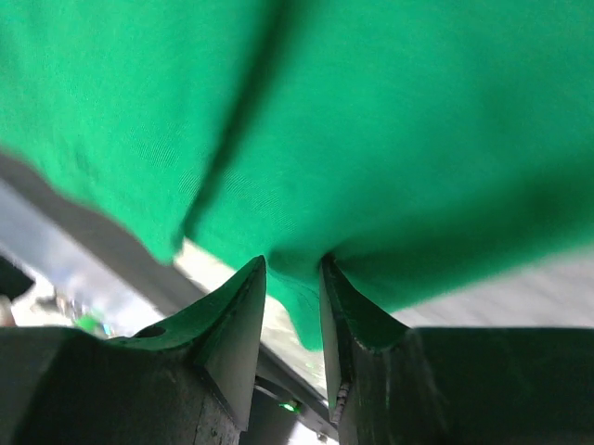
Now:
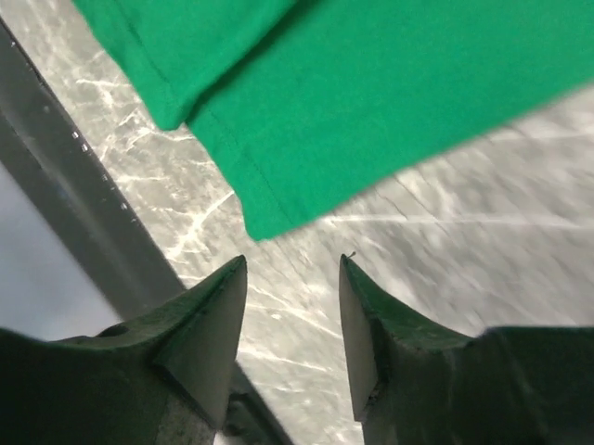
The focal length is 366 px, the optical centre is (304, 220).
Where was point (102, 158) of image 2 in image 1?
out of view
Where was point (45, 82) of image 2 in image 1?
out of view
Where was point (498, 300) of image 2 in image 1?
out of view
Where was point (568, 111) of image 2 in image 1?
out of view
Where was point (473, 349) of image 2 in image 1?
on the gripper
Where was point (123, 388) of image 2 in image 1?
on the gripper
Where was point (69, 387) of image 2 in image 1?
on the gripper
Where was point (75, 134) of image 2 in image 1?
out of view
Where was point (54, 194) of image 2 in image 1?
out of view
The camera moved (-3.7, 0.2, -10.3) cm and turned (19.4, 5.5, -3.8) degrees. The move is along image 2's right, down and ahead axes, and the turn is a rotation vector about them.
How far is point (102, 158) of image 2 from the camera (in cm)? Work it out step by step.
Same point in image 1: out of view, so can't triangulate
Estimated depth ≈ 27.6 cm
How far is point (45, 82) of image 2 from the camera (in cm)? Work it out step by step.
Same point in image 1: out of view, so can't triangulate
Estimated depth ≈ 26.7 cm
